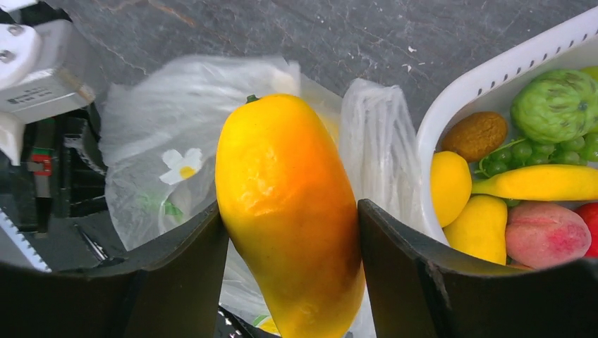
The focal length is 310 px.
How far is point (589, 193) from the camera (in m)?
0.28
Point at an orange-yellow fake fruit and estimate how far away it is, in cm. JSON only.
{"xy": [289, 204], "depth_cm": 11.2}
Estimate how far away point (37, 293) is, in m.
0.04
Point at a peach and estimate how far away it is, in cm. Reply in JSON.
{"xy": [547, 232], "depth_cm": 29.1}
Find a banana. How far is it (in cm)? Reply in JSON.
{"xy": [536, 182], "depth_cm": 28.8}
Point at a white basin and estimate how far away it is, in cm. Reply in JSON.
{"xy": [487, 77], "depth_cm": 22.5}
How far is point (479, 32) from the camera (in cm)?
38.6
